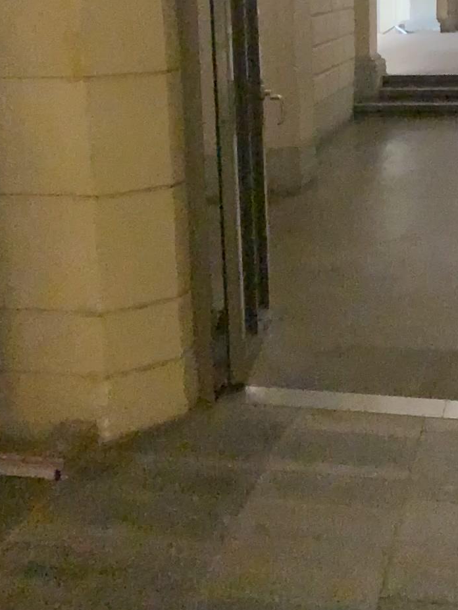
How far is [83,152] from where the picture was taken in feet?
11.2

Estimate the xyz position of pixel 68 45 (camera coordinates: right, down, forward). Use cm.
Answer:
(-51, -82, 330)

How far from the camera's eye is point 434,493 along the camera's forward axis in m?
3.17

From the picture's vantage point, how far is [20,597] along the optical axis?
2787mm

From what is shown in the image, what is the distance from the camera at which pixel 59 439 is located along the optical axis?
3617 millimetres

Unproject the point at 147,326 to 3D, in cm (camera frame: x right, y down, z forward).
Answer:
(-28, 7, 367)

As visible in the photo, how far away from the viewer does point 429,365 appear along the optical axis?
13.5 feet

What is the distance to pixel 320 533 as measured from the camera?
3.00 metres

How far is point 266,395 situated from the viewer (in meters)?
3.95

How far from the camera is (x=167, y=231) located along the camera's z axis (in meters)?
3.63

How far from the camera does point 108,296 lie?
11.7ft
